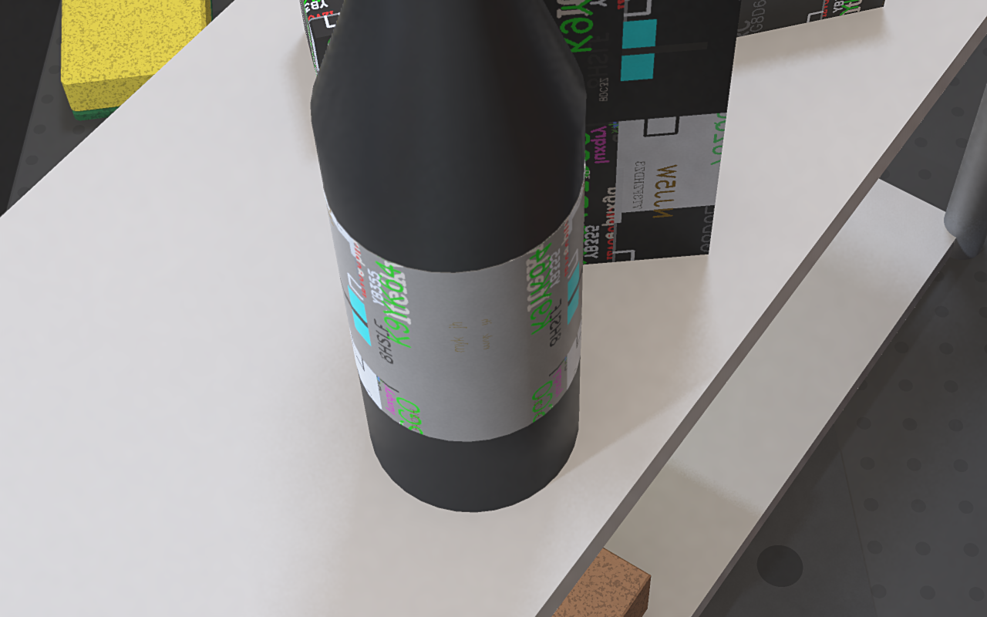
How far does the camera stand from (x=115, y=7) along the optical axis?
2.685 feet

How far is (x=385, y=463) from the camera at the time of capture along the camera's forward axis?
1.526 feet

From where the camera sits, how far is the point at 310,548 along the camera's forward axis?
0.458 metres

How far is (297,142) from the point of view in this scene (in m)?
0.538

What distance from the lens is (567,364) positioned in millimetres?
427

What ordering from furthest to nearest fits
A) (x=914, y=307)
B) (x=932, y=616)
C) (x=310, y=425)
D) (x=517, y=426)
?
(x=914, y=307) → (x=932, y=616) → (x=310, y=425) → (x=517, y=426)

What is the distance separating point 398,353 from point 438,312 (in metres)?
0.026

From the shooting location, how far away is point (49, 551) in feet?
1.510

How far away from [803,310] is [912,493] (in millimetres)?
91

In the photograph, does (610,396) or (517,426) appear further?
(610,396)

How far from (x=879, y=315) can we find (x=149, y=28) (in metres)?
0.370

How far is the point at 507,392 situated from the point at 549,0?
0.097 meters

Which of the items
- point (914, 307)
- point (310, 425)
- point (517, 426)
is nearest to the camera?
point (517, 426)

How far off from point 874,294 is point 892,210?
4.7cm

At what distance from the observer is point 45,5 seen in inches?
75.13

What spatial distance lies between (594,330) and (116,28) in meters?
0.406

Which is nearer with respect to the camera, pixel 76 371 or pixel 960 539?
pixel 76 371

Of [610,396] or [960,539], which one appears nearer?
[610,396]

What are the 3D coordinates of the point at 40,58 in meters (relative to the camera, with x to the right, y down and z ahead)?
(-0.502, -0.277, 1.863)

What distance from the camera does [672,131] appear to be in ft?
1.503

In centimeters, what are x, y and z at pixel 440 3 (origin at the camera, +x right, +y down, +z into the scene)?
(-1.0, -5.8, 31.9)

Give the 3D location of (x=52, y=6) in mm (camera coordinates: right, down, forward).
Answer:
(-500, -342, 1907)

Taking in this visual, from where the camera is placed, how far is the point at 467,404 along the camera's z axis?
0.414m
